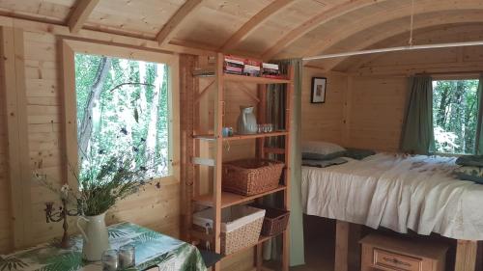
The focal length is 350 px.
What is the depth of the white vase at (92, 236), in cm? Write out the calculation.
Edge pixels: (90, 216), (97, 261)
Physical span ≈ 23.5 cm
Apparent span = √((97 - 90)² + (261 - 216)²) = 46 px
Distance = focal length × physical span / apparent span = 350 × 23.5 / 46 = 178.8 cm
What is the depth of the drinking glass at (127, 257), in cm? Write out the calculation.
Edge pixels: (126, 244), (126, 268)
Physical span ≈ 11.4 cm
Apparent span = 268 - 244 = 24 px
Distance = focal length × physical span / apparent span = 350 × 11.4 / 24 = 166.2 cm
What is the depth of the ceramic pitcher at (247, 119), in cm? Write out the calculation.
Edge pixels: (247, 105), (247, 134)
Physical span ≈ 23.1 cm
Apparent span = 134 - 105 = 29 px
Distance = focal length × physical span / apparent span = 350 × 23.1 / 29 = 278.8 cm
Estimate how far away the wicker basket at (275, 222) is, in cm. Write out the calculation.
Edge pixels: (275, 208), (270, 236)
Physical span ≈ 26.5 cm
Apparent span = √((275 - 270)² + (236 - 208)²) = 28 px
Distance = focal length × physical span / apparent span = 350 × 26.5 / 28 = 331.2 cm
